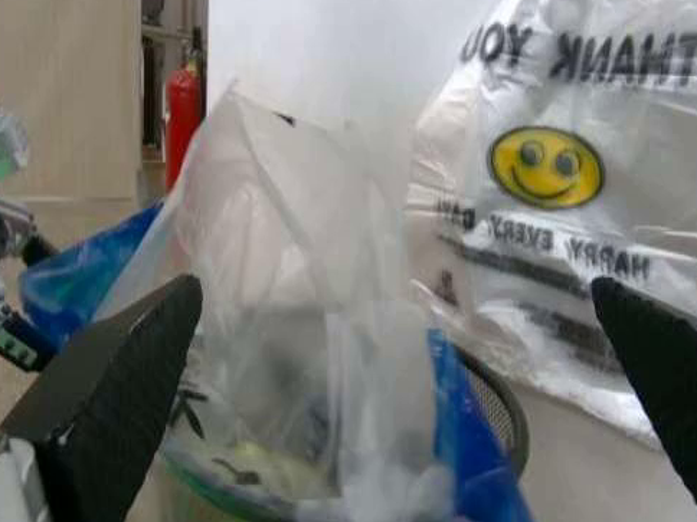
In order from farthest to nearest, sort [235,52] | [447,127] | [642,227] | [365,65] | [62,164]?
[62,164]
[235,52]
[365,65]
[447,127]
[642,227]

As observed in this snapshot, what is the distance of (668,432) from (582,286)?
39.1 centimetres

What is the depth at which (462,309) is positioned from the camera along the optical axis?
1.704ft

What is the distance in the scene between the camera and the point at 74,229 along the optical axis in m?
1.69

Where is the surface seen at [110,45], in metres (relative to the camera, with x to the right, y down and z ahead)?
(-1.021, -0.691, 2.008)

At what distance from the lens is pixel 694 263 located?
398mm

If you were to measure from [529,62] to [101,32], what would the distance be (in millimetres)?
2015

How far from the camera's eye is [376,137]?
0.67 m

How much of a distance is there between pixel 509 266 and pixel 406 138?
20.9 centimetres

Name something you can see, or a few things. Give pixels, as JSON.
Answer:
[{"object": "bin", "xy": [487, 394]}, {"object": "bag", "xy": [323, 364]}]

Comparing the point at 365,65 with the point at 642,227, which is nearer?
the point at 642,227

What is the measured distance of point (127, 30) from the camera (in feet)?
6.67

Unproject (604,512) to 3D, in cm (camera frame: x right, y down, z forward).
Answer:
(25.8, 19.1, 46.9)

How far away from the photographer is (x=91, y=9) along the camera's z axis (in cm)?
193.4

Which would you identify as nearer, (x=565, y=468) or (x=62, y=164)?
(x=565, y=468)

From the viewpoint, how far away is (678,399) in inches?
3.76

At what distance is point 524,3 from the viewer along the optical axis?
0.47m

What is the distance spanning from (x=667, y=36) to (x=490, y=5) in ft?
0.62
